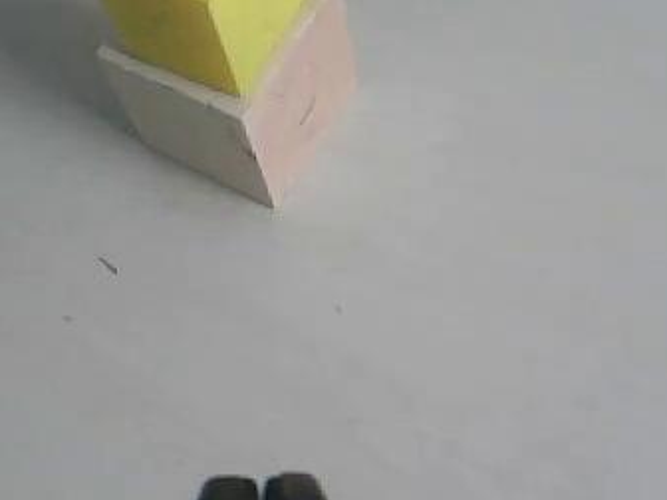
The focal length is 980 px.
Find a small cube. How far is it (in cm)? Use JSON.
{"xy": [245, 141], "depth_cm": 41.7}
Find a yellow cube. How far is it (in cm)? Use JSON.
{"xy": [205, 18], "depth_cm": 36.1}
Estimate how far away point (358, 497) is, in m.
0.41
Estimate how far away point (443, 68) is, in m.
0.48
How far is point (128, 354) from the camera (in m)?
0.45
